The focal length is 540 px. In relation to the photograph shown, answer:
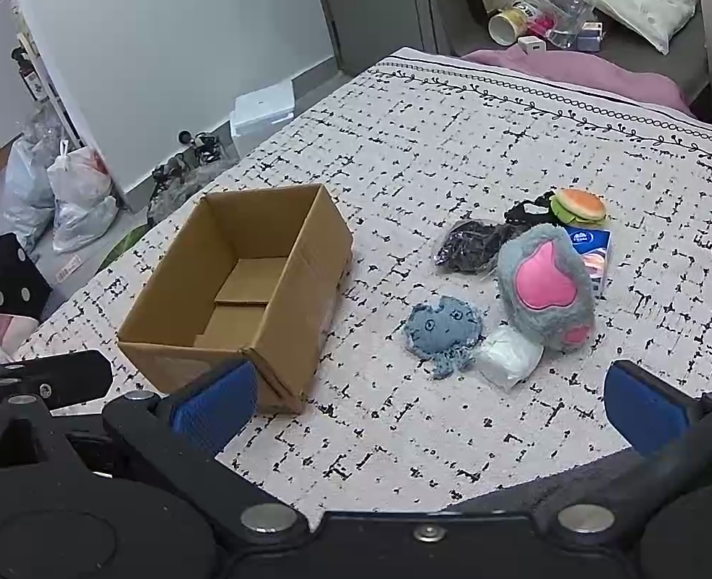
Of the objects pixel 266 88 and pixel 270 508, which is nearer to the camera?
pixel 270 508

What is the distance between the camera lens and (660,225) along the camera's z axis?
466mm

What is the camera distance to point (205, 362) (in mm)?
412

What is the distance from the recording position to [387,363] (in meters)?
0.458

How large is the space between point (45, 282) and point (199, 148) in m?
0.612

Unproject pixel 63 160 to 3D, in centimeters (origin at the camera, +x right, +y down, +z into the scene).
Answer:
(-87.7, -35.0, 139.8)

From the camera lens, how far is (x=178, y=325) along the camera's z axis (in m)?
0.520

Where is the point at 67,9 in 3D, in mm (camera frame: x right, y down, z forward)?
(-829, -730, 1193)

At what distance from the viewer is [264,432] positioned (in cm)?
45.2

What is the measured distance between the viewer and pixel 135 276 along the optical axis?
63.8 cm

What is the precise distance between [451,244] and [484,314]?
0.080 m

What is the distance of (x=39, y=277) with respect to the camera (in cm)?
137.1

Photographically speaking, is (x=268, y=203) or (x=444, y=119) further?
(x=444, y=119)

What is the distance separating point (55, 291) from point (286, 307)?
128.7cm

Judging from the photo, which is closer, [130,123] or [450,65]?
[450,65]

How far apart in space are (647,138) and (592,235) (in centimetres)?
19.7

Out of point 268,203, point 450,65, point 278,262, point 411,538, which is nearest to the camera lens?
point 411,538

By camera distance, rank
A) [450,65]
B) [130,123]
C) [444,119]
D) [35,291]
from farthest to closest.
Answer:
[130,123] > [35,291] > [450,65] > [444,119]

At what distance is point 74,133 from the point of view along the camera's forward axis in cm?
154.0

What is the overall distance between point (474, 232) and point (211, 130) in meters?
1.360

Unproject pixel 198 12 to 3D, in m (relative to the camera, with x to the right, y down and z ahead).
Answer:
(-0.504, -0.814, 1.434)

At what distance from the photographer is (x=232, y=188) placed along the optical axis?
70.5 cm

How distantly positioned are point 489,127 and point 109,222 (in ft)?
4.203
